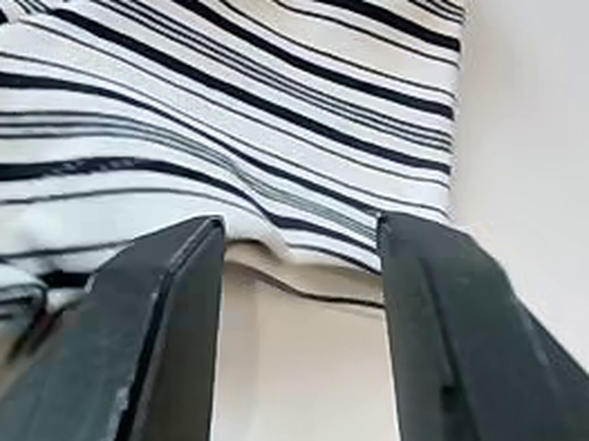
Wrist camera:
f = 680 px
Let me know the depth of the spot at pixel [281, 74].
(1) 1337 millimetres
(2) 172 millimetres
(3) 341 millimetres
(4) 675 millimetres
2
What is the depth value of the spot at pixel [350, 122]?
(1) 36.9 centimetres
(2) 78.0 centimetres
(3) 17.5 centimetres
3
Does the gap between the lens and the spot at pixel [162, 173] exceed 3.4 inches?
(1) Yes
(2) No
1
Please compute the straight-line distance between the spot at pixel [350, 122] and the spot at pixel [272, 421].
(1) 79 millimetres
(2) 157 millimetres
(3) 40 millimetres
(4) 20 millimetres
1
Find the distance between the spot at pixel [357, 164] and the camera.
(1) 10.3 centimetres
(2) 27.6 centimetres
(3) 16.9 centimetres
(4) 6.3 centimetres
3
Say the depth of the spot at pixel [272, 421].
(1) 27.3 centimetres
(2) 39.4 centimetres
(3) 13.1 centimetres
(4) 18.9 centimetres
3
